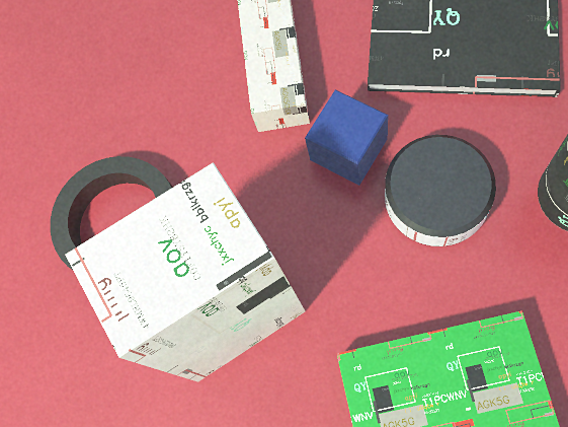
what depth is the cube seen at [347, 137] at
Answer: It's about 20.5 inches away.
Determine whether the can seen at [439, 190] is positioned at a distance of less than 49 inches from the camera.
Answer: Yes
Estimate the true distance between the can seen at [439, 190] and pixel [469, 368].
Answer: It's about 5.3 inches.
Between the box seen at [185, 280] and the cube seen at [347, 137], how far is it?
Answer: It's about 8.1 inches.
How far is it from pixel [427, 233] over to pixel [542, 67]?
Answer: Around 7.2 inches, point to point.
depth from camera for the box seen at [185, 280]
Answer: It's about 14.7 inches away.
